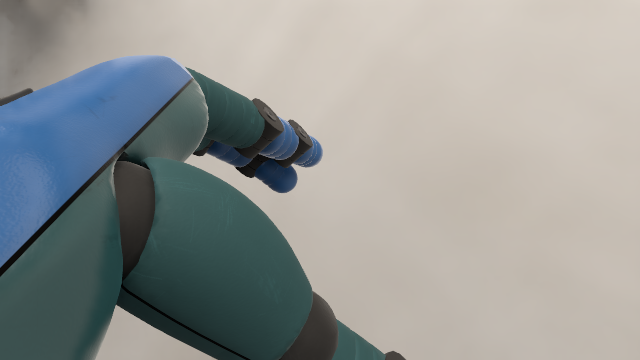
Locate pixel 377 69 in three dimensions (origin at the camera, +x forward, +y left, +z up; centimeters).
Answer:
(62.8, -7.4, 14.3)

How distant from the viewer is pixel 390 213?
579mm

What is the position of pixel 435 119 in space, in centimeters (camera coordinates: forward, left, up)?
(57.6, -13.7, 7.2)

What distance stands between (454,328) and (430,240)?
97 mm

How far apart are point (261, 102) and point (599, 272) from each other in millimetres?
422

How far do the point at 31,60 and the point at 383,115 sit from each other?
85.4 centimetres

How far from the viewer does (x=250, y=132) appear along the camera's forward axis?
16.2 cm

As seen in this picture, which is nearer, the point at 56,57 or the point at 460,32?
the point at 460,32

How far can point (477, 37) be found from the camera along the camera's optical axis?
0.571 metres

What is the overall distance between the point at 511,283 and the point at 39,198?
50.4 centimetres

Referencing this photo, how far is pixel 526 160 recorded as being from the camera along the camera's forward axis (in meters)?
0.516

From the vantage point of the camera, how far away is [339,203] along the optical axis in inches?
24.23

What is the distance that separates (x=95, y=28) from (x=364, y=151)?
0.664 metres

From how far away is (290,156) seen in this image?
0.637ft

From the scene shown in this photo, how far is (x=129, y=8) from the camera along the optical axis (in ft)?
3.018

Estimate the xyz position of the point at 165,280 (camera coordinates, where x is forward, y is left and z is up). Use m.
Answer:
(0.082, 0.026, -0.017)

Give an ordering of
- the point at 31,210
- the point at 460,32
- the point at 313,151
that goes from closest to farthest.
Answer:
the point at 31,210 → the point at 313,151 → the point at 460,32

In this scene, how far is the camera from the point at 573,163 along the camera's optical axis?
49.4cm

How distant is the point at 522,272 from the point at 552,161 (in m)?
0.119

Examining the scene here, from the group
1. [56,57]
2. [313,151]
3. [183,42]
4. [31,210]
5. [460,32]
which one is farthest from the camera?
[56,57]

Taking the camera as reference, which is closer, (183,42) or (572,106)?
(572,106)

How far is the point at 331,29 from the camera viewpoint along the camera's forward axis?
0.677m

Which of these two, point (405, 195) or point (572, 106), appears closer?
point (572, 106)
